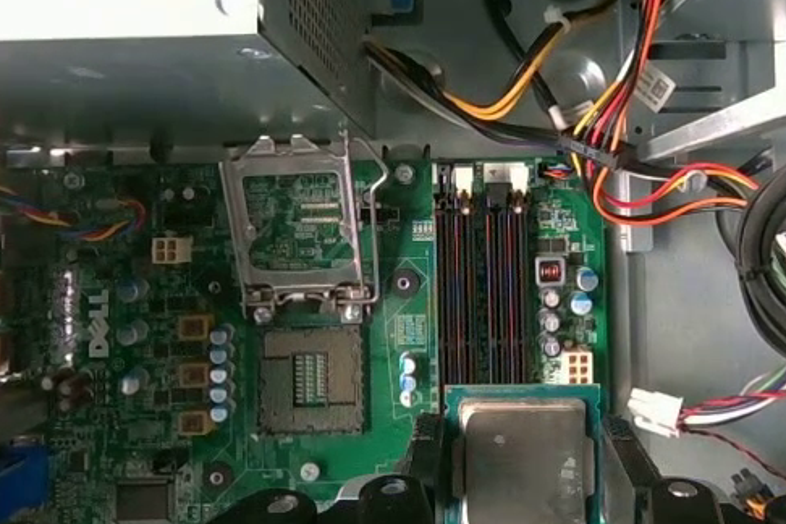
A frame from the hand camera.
From the viewpoint of this photo, the green motherboard @ 156,337 is 0.25 m away.
Measured across, the open cpu socket @ 308,380 comes to 0.04 m.
The depth of the open cpu socket @ 308,380 is 0.25 m.
